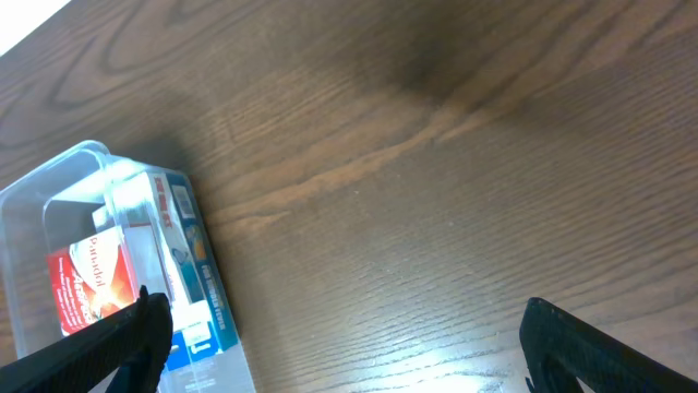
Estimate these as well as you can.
In the left-right direction, the blue-and-white carton at <192, 272> is displaced from the claw by 5.2 in left.
The forward distance from the fingertips along the gripper's axis to the blue-and-white carton at <192, 272> is 6.8 in.
The container at <65, 179> is positioned to the gripper's left.
The forward distance from the fingertips along the gripper's axis to the container at <65, 179> is 7.8 in.
